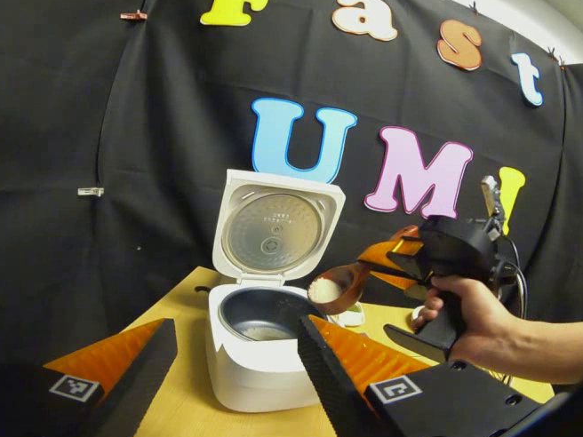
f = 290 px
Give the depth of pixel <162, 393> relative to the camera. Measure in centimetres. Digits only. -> 36.1
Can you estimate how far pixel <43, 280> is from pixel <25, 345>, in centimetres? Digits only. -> 28.1
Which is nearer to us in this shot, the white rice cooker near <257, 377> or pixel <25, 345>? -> white rice cooker near <257, 377>
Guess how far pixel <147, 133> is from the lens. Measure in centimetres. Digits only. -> 82.5
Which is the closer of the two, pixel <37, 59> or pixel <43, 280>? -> pixel <37, 59>
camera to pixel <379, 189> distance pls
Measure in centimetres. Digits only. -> 88.3
